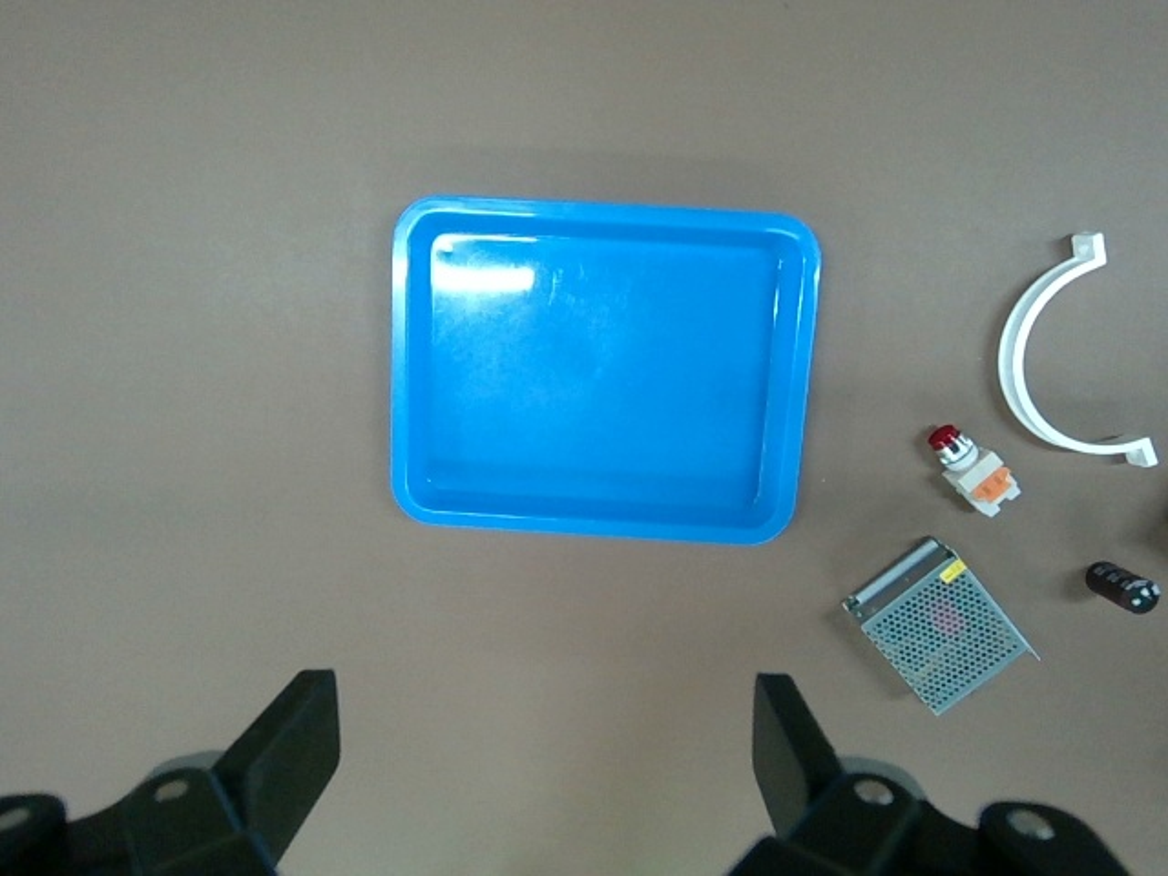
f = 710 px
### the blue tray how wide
33.0 cm

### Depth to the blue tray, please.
58.5 cm

